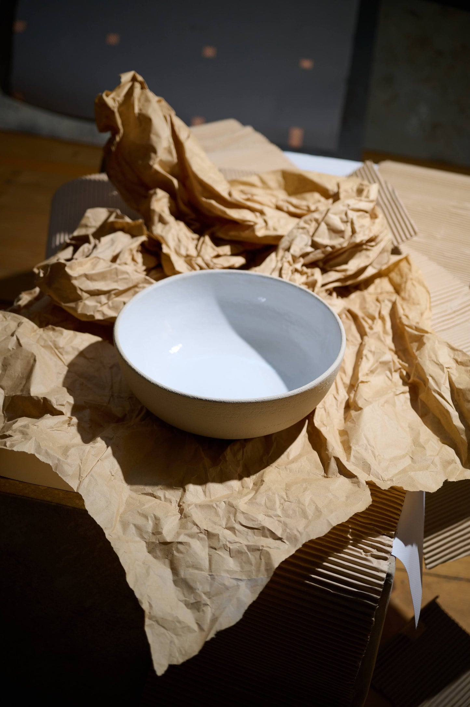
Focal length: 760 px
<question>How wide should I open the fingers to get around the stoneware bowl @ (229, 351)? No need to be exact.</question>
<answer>Looks like 21cm.</answer>
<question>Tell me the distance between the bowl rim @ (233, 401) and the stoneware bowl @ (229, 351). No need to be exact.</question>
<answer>About 18cm apart.</answer>
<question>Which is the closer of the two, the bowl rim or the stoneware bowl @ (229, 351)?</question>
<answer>The bowl rim is closest.</answer>
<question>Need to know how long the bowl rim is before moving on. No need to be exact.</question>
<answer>Best guess, 18cm.</answer>
